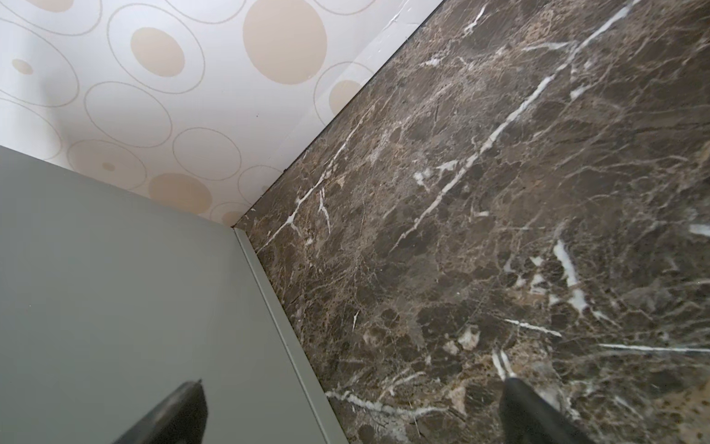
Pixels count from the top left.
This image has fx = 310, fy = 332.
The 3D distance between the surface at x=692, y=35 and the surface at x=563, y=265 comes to 5 in.
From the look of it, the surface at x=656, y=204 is 6 in from the camera.
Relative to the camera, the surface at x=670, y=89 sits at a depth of 7 in.
